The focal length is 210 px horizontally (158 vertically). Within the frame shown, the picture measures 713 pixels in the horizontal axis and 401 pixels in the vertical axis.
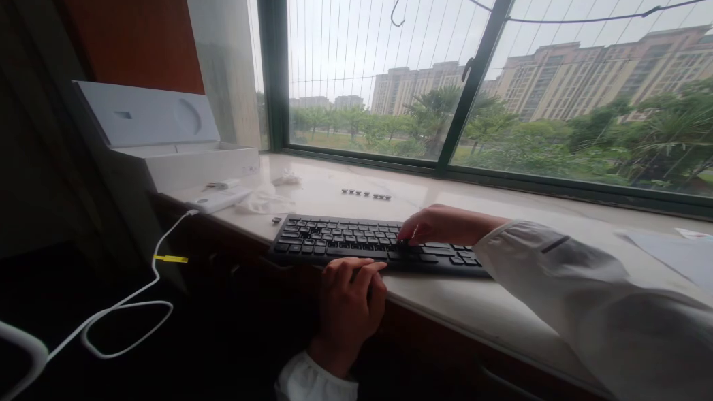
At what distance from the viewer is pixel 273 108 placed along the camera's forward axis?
1110mm

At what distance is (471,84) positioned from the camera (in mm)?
713

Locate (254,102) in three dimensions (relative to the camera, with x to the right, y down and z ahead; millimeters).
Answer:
(-959, -1207, 1819)

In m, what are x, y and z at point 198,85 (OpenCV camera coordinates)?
(-0.579, -0.558, 0.690)

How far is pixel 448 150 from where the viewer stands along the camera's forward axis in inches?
33.08

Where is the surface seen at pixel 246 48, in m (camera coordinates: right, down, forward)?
(-0.907, -1.650, 1.575)

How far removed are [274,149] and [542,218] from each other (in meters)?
1.292

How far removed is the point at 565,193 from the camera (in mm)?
809

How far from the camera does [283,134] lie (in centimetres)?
121.4

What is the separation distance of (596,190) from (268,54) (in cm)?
151.7

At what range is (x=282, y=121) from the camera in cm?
116.6

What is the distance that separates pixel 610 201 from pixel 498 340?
853mm

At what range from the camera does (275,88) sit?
1.037m

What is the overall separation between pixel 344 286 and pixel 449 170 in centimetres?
79.6

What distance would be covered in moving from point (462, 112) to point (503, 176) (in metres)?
0.333

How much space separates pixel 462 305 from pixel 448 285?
36mm

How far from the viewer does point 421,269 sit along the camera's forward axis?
332 millimetres

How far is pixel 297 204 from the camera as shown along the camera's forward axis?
52.6 centimetres
